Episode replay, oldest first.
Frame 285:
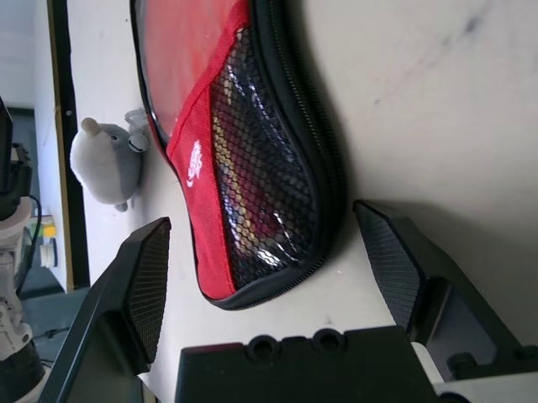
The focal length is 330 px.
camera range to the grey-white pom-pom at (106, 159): 31 cm.
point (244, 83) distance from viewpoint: 16 cm.
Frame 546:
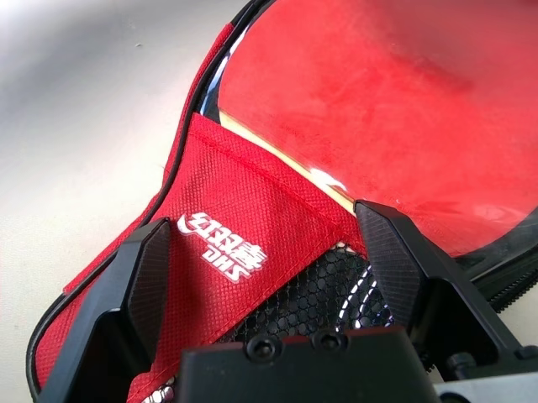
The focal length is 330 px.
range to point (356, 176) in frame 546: 14 cm.
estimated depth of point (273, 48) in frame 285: 15 cm.
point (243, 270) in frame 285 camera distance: 17 cm.
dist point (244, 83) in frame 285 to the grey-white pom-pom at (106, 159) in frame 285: 21 cm.
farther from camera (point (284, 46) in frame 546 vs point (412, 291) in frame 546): Point (284, 46) in frame 546.
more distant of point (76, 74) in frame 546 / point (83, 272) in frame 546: Point (76, 74) in frame 546.
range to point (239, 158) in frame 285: 16 cm.
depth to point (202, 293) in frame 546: 13 cm.
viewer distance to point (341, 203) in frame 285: 14 cm.
